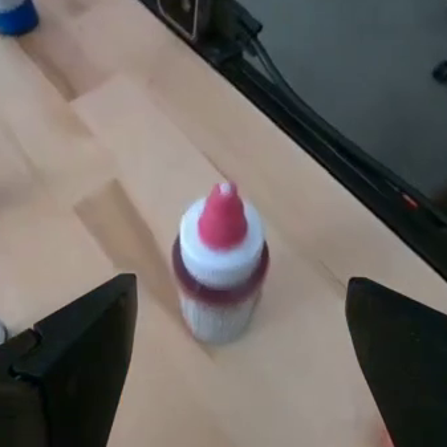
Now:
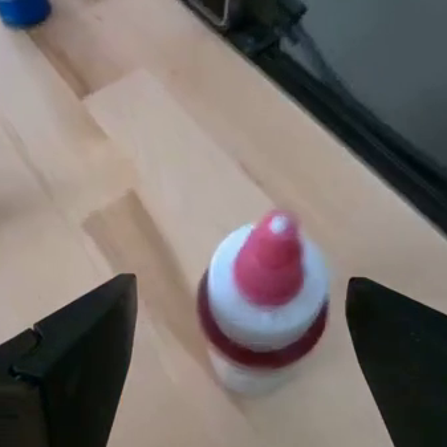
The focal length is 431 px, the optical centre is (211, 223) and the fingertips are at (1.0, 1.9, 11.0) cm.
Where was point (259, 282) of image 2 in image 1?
[215, 232]
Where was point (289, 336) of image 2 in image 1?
[240, 274]
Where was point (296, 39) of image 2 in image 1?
[254, 51]
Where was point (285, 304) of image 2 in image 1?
[235, 248]
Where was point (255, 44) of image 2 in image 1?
[220, 54]
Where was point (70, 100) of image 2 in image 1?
[59, 102]
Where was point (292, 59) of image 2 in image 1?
[252, 67]
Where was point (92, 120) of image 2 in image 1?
[79, 120]
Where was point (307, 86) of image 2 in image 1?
[265, 90]
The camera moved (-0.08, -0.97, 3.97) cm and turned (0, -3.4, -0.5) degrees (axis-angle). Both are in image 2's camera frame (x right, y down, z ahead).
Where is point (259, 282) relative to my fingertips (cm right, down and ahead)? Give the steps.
Same point in image 1: (215, 232)
Lens distortion: small
Without the rotation = (215, 232) rotated by (0, 3.4, 0.5) degrees = (241, 232)
Parallax in y = 232 - 282 = -50 px
Pixels from centre = 232 - 223 = 9 px
Depth = (focal length · move down - pixels from centre · move ahead) / parallax = (431 · (-0.97) - 9 · 3.97) / (-50) = (-418.07 - 35.73) / (-50) = -453.8 / (-50) = 9.1 cm
Right of the camera = (x - centre x) · depth / focal length = (259 - 211) · 9.1 / 431 = 1.0 cm
Down from the camera = (y - centre y) · depth / focal length = (282 - 223) · 9.1 / 431 = 1.2 cm
Offset = (right, down, depth) - fingertips = (1.0, 1.2, 9.1) - (1.0, 1.9, 11.0) = (0.0, -0.7, -1.9) cm
Between the fingers? maybe
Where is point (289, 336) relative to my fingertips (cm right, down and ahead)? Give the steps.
Same point in image 1: (240, 274)
Lens distortion: small
Without the rotation = (240, 274) rotated by (0, 3.4, 0.5) degrees = (265, 275)
Parallax in y = 275 - 336 = -61 px
Pixels from centre = 275 - 223 = 52 px
Depth = (focal length · move down - pixels from centre · move ahead) / parallax = (431 · (-0.97) - 52 · 3.97) / (-61) = (-418.07 - 206.44) / (-61) = -624.51 / (-61) = 10.2 cm
Right of the camera = (x - centre x) · depth / focal length = (289 - 211) · 10.2 / 431 = 1.8 cm
Down from the camera = (y - centre y) · depth / focal length = (336 - 223) · 10.2 / 431 = 2.7 cm
Offset = (right, down, depth) - fingertips = (1.8, 2.7, 10.2) - (1.0, 1.9, 11.0) = (0.8, 0.8, -0.8) cm
Between the fingers? yes
